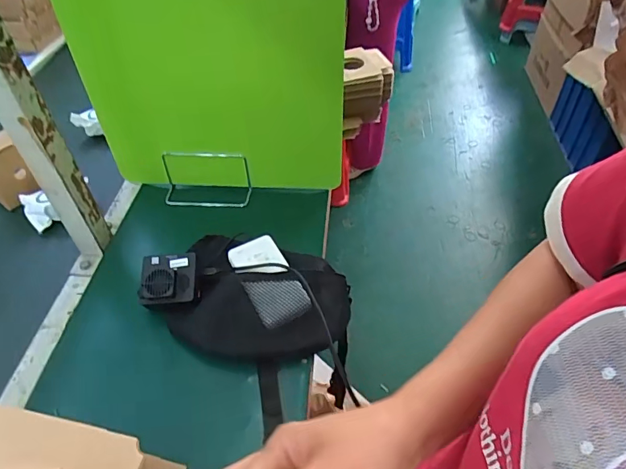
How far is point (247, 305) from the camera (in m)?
0.617
